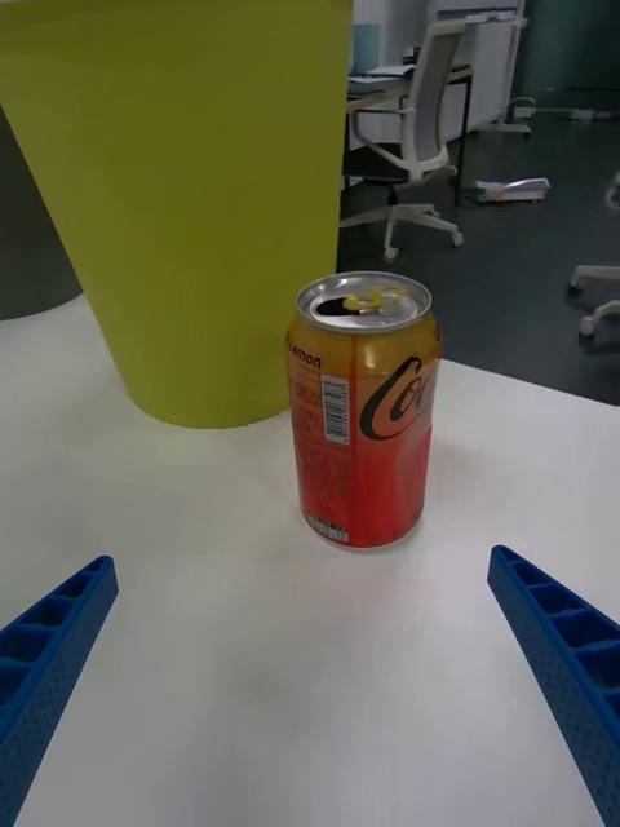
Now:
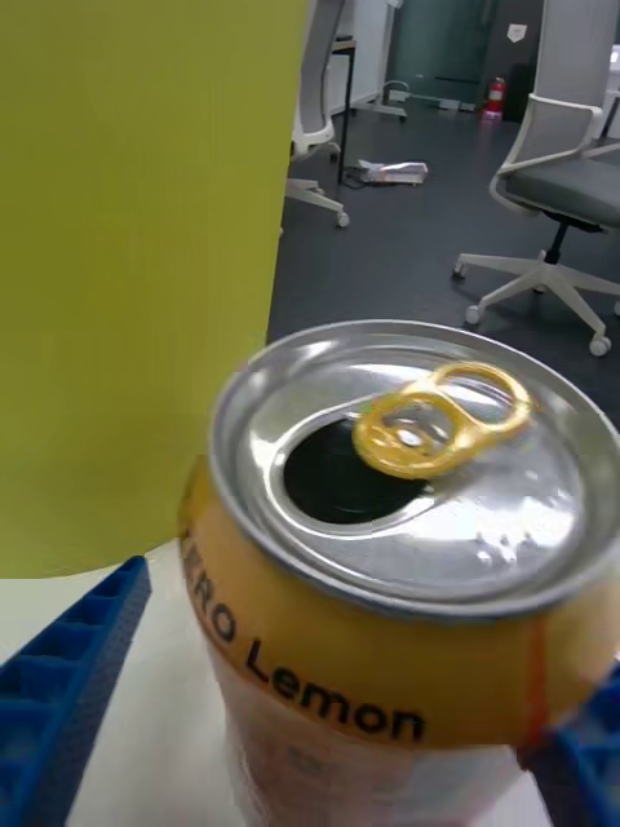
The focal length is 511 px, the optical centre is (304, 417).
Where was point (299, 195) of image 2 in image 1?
[414, 219]
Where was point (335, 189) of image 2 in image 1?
[451, 210]
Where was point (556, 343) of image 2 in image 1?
out of view
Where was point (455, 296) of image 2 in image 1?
[568, 309]
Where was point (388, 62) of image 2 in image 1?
[512, 81]
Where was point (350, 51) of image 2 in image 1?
[467, 79]
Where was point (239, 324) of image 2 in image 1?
hidden
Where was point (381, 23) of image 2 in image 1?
[505, 44]
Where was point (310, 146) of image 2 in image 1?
[424, 173]
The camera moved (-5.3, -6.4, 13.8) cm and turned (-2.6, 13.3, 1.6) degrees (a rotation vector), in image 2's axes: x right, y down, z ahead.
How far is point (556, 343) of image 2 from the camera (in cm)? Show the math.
Same point in image 1: out of view, so can't triangulate
Estimated depth ≈ 179.5 cm
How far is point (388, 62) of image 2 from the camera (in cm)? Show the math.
Same point in image 1: (512, 81)
Lens distortion: too large to triangulate
Estimated depth ≈ 511.3 cm
